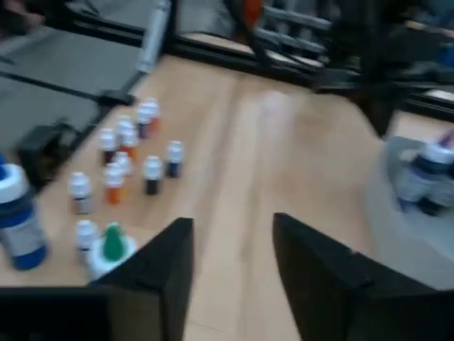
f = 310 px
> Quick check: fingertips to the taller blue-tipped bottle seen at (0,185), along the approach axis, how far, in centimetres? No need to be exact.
9 centimetres
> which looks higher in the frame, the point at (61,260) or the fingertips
The fingertips
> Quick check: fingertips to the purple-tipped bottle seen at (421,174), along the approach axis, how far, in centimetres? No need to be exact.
23 centimetres
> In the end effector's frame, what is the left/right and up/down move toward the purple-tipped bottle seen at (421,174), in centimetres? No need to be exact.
Right: 24 centimetres, down: 7 centimetres
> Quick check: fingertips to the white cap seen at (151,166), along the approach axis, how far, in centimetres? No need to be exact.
21 centimetres
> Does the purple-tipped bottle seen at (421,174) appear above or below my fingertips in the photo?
Above
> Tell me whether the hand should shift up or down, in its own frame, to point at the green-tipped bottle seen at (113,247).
Down
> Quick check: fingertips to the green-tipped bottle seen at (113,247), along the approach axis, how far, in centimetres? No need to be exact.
5 centimetres
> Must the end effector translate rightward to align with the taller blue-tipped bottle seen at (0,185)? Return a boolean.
False
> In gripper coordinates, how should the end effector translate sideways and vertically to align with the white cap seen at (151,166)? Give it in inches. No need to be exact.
Left: 3 inches, down: 2 inches
